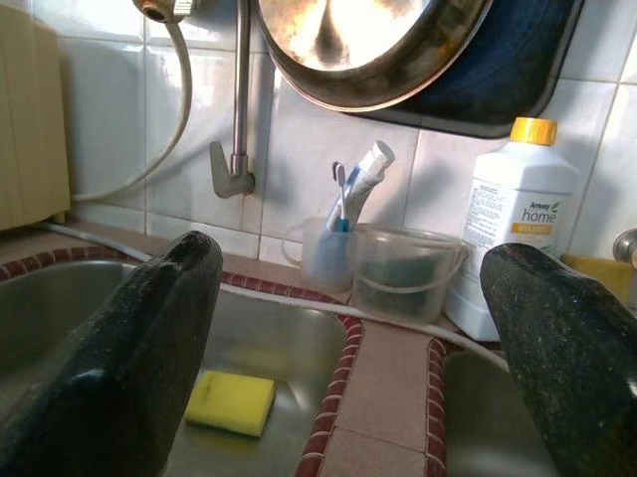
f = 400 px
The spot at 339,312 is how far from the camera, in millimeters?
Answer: 446 millimeters from the camera.
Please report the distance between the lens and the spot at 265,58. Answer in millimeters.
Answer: The depth is 506 millimeters.
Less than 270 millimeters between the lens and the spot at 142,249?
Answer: No
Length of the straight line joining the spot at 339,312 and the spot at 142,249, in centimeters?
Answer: Roughly 30.3 centimeters.
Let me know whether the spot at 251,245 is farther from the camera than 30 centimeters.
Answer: Yes
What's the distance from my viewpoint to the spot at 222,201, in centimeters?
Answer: About 57.0 centimeters from the camera.
